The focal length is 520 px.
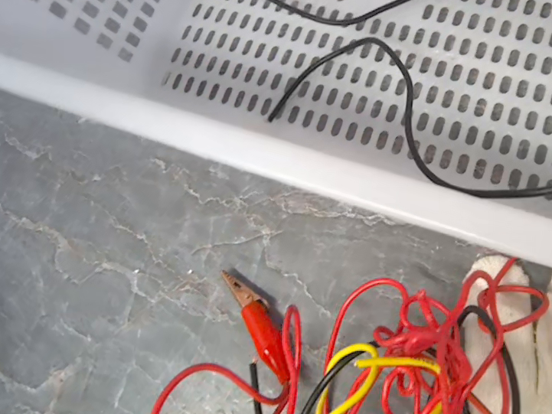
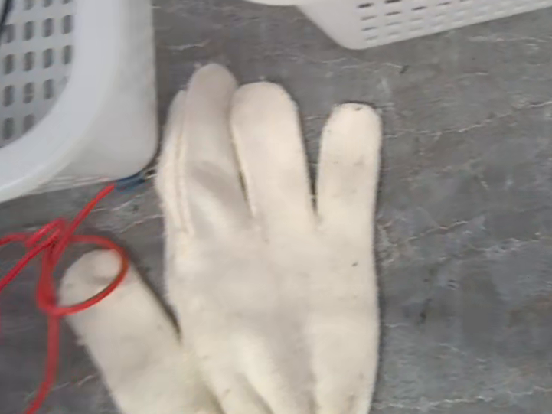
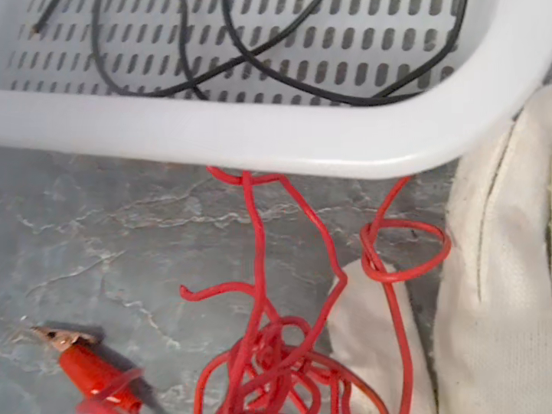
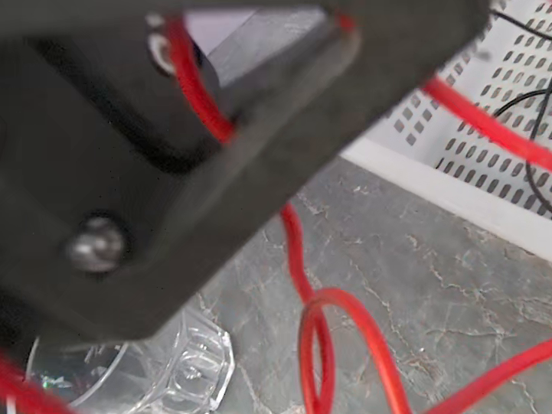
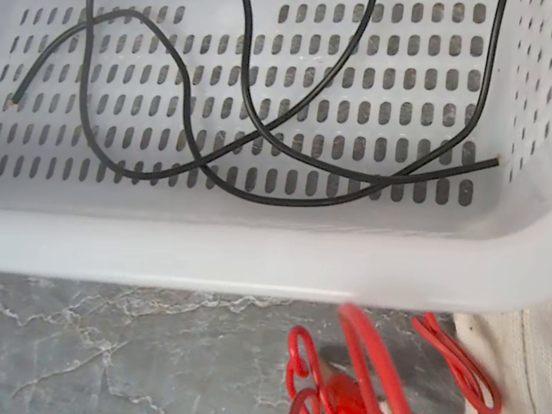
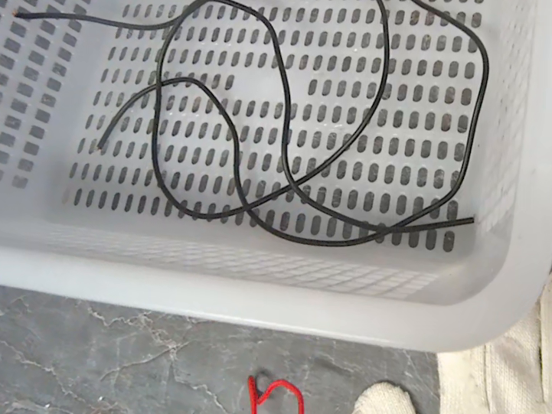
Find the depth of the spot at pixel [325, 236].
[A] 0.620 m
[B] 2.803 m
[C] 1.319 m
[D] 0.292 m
[D]

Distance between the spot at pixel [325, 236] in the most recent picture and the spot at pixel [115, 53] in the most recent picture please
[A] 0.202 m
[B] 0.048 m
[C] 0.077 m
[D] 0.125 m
[A]

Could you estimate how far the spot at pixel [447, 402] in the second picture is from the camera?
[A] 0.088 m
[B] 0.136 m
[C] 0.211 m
[C]

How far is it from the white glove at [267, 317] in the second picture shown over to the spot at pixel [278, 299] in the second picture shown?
0.008 m

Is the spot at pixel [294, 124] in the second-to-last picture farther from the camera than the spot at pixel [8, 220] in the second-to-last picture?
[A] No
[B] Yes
[B]

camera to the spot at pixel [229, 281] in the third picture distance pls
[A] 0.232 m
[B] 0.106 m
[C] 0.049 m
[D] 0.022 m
[A]

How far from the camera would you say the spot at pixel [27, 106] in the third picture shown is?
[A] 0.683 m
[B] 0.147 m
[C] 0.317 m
[B]

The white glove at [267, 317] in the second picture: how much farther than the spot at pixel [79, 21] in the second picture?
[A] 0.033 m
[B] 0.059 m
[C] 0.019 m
[B]

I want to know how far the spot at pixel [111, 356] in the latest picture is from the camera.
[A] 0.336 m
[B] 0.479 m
[A]

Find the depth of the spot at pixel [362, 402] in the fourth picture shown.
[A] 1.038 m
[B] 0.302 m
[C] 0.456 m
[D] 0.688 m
[B]

